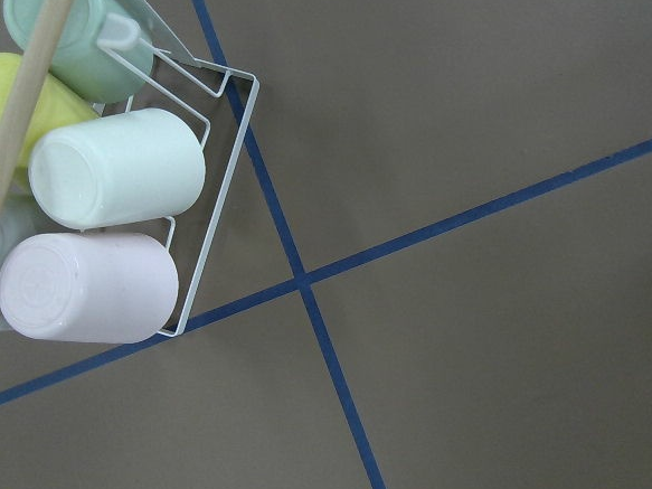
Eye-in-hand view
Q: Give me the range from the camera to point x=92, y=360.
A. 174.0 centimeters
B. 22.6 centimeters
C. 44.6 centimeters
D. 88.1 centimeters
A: C
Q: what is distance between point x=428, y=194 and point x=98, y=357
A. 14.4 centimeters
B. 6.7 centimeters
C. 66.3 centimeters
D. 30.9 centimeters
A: D
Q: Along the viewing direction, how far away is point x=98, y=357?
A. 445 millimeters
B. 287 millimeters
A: A
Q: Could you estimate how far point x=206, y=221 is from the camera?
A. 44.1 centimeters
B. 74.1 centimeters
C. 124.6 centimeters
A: A
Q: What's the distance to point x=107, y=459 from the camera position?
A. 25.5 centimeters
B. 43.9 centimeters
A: B
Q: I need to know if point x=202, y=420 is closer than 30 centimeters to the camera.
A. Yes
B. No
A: B
